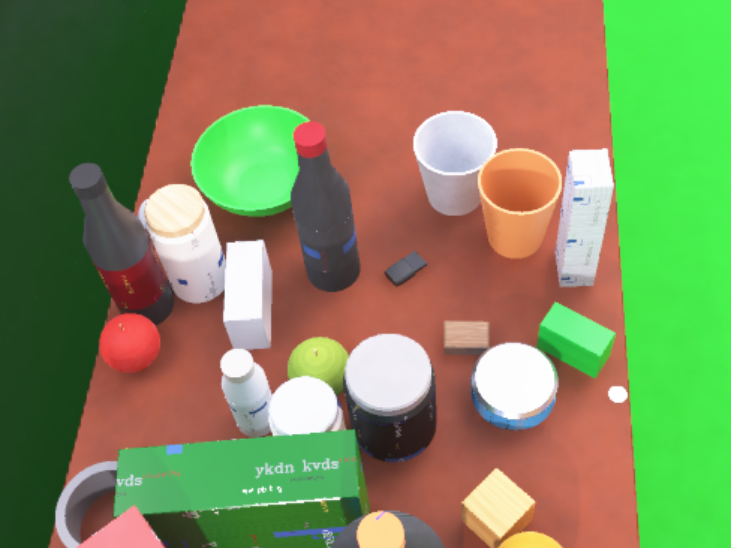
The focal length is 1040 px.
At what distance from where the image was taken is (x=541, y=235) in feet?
3.655

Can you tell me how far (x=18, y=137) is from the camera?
142.9cm

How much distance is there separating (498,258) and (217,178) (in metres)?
0.340

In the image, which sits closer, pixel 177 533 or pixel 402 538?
pixel 402 538

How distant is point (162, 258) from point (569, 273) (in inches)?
16.80

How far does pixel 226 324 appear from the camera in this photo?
3.465ft

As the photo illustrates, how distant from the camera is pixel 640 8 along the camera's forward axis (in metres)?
2.235

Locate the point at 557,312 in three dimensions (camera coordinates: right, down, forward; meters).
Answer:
(0.194, 0.038, 1.045)

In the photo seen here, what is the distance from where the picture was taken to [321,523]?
33.97 inches

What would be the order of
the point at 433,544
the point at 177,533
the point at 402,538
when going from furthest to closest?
the point at 177,533
the point at 433,544
the point at 402,538

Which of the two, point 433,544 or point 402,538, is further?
point 433,544

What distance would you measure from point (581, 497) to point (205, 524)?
14.32 inches

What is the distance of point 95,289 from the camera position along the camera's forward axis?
5.707 ft

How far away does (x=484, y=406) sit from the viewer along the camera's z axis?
1014mm

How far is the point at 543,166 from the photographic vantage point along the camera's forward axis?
43.17 inches

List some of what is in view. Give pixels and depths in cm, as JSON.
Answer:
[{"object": "box", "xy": [247, 295], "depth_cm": 106.4}, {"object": "block", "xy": [496, 509], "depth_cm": 94.1}, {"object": "can", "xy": [514, 385], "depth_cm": 101.9}]

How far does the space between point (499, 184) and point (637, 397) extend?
0.754 m

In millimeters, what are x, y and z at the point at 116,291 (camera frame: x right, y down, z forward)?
(-256, 18, 1066)
